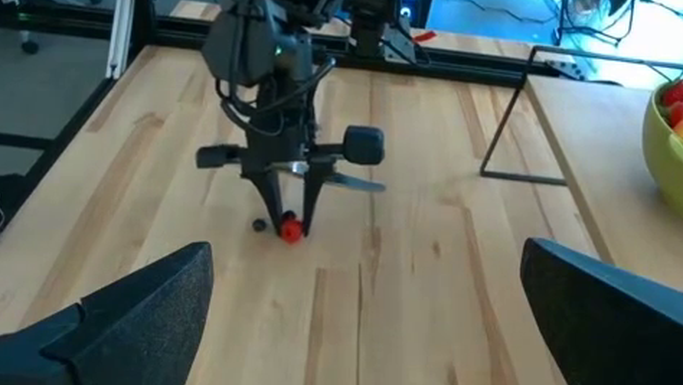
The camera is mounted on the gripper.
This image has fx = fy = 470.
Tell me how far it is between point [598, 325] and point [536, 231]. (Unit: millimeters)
495
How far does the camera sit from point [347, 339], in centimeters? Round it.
42
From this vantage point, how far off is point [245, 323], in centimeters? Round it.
42
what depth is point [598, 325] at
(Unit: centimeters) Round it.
9
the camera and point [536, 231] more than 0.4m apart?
yes
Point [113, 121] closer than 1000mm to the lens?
yes
